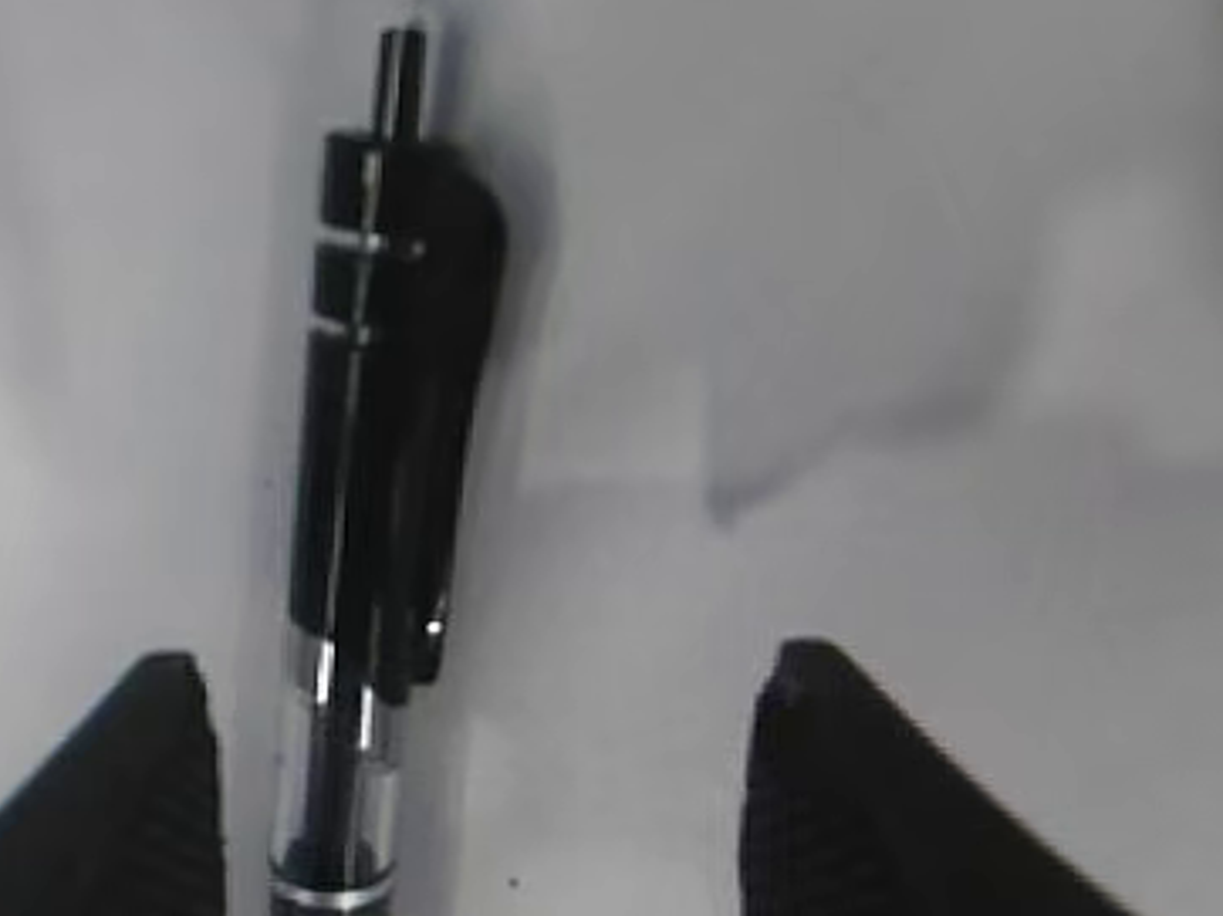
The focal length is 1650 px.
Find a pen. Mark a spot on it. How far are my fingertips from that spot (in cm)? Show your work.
Where the fingertips would meet: pixel (474, 694), depth ≈ 12.1 cm
Pen: pixel (366, 447), depth ≈ 13.6 cm
Forward = object depth - fingertip depth = 13.6 - 12.1 = 1.5 cm
Right of the fingertips ≈ -0.9 cm
Down from the fingertips ≈ -1.7 cm
Straight-line distance = sqrt(forward^2 + right^2 + down^2) = sqrt(1.5^2 + (-0.9)^2 + (-1.7)^2) = 2.4 cm
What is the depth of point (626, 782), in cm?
15.4
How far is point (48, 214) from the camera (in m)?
0.14
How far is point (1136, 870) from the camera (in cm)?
15.8
